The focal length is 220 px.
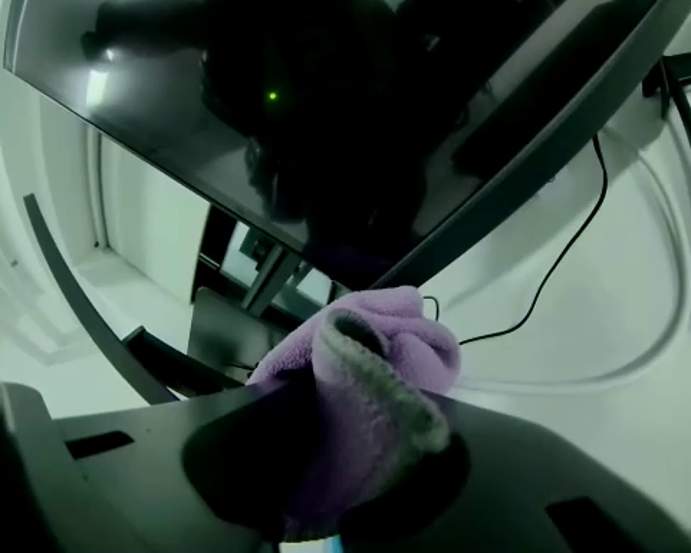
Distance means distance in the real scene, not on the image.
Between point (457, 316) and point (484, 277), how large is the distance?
0.053m

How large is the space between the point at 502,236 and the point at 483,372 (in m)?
0.155

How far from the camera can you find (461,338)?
0.687 feet

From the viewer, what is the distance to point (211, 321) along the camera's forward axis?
40.7 centimetres

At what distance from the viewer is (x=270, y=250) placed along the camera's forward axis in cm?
79.6

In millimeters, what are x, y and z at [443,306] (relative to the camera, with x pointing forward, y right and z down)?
(255, 119, 37)

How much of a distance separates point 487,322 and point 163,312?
1.288 m

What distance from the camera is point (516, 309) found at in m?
0.171

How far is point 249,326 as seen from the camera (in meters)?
0.418

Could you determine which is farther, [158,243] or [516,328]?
[158,243]

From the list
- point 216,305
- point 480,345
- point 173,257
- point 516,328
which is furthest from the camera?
point 173,257

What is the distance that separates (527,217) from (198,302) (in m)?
0.538

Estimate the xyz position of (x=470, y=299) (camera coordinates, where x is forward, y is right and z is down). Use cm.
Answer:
(22.5, 13.9, 2.6)

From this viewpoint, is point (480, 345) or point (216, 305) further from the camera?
point (216, 305)

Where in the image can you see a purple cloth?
(364,372)

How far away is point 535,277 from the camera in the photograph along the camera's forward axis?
0.548 feet

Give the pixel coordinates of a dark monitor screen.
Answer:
[342,71]

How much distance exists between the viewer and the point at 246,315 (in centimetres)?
39.9

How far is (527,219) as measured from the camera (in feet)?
0.654
